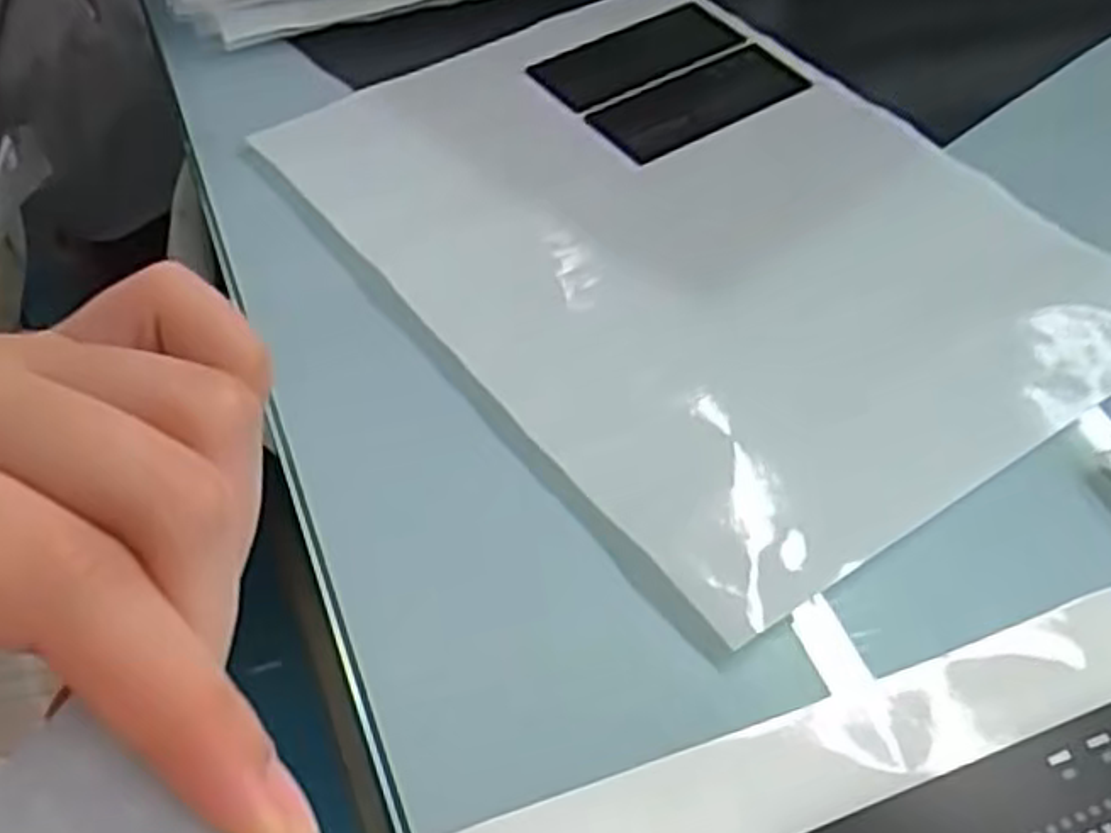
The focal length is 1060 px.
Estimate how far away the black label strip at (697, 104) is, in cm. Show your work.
Edges: (608, 142), (786, 63)
Physical size ~ 7.9 cm
Size in the image = sqrt((786 - 608)**2 + (142 - 63)**2) = 195 px
Depth = focal length * physical size / size in the image = 1060 * 7.9 / 195 = 42.9 cm
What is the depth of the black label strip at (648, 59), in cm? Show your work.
Edges: (548, 92), (724, 22)
Physical size ~ 8.0 cm
Size in the image = sqrt((724 - 548)**2 + (92 - 22)**2) = 189 px
Depth = focal length * physical size / size in the image = 1060 * 8.0 / 189 = 44.9 cm
